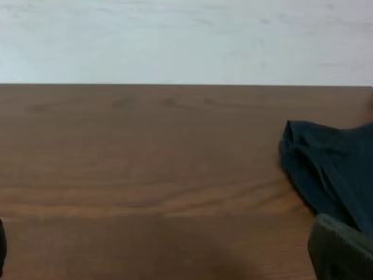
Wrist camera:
### Identify whichever of the surface at (282, 14) and the surface at (237, 133) lies farther from the camera.
The surface at (282, 14) is further away.

### How far into the scene is the surface at (15, 46), counting from the camera? (in centimeters)
About 52.4 centimetres.

### What depth would a depth sensor at the camera report for the surface at (320, 176)? (in centimeters)
Around 37.2 centimetres.

### I'd like the distance from the camera to the surface at (100, 148). (in centimeters)
Somewhere near 41.4 centimetres.

